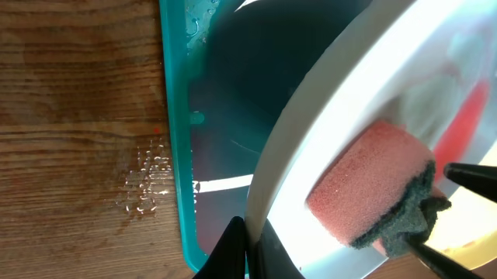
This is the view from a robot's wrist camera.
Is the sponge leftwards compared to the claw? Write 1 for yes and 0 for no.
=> 0
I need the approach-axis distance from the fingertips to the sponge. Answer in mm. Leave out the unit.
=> 9
